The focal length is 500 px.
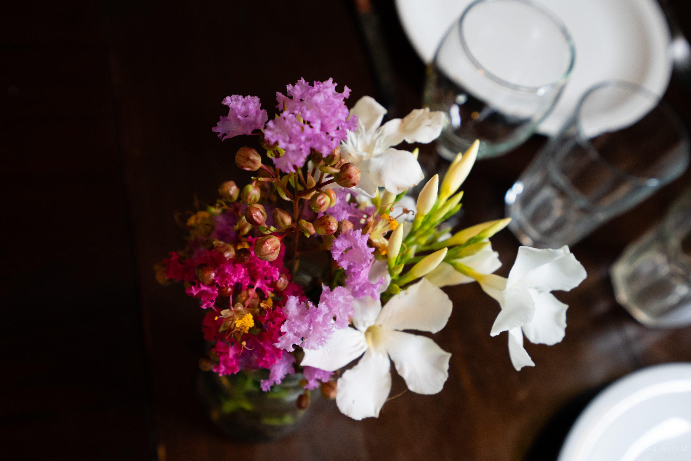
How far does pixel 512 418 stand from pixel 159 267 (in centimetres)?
36

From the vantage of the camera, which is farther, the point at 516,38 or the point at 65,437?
the point at 516,38

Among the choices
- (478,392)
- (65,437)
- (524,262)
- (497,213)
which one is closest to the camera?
(524,262)

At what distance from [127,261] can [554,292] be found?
1.37ft

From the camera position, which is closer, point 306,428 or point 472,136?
point 306,428

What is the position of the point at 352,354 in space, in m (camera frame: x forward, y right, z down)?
(0.26, 0.00, 0.07)

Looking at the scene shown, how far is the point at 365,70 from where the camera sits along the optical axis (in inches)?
23.6

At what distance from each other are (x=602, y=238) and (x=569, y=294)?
0.31 feet

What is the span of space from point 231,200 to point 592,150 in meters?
0.39

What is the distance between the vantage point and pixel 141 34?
1.86 ft

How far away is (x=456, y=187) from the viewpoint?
0.90 ft

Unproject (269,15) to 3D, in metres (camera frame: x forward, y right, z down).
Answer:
(0.61, -0.09, -0.26)

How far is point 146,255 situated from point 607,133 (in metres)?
0.56

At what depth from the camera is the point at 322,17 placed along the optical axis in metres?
0.62

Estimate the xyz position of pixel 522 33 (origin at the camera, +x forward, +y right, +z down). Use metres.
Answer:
(0.52, 0.18, -0.20)

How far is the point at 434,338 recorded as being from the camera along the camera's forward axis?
18.6 inches

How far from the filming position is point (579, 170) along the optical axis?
588 millimetres

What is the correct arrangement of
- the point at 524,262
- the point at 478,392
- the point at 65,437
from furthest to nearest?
the point at 478,392 → the point at 65,437 → the point at 524,262

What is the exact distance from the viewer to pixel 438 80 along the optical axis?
0.48 meters

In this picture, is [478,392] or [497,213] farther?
[497,213]

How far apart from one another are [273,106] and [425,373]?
0.54 ft

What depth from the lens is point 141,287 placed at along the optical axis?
457 mm

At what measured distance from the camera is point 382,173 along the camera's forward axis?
23 centimetres
